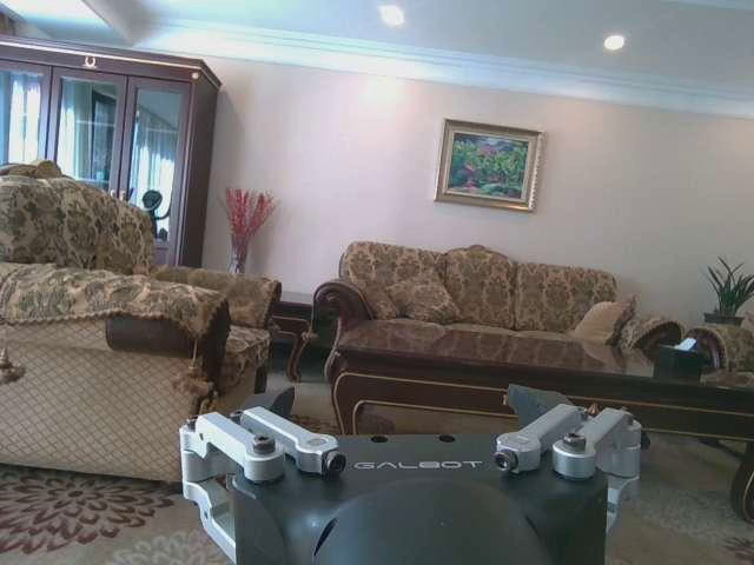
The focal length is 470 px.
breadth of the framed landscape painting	760 millimetres.
